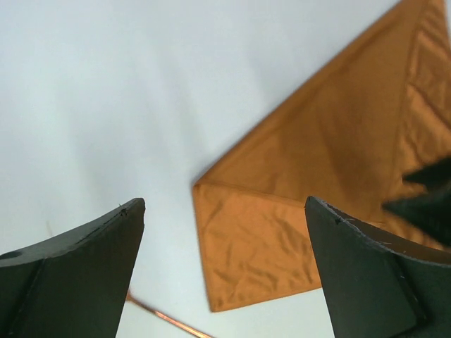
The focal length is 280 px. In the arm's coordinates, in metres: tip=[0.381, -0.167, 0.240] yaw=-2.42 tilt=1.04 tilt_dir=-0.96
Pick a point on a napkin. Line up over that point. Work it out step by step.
Napkin: pixel (367, 122)
Spot straight below the gripper: (195, 208)
Error right in the image ≈ 0.268 m
Error up in the image ≈ 0.134 m
Image right, in the arm's axes = (cos(yaw), sin(yaw)) = (cos(-2.42), sin(-2.42)) = (-0.751, -0.661)
Image up, in the arm's axes = (-sin(yaw), cos(yaw)) = (0.661, -0.751)
Move = error right · image right + error up · image up = 0.268 · (-0.751, -0.661) + 0.134 · (0.661, -0.751) = (-0.113, -0.278) m
Goal = tip + move = (0.381, -0.167) + (-0.113, -0.278) = (0.268, -0.445) m
Distance to move = √((-0.113)² + (-0.278)²) = 0.300 m
Lined up before moving (within 0.02 m)? 0.300 ≥ 0.02, so no
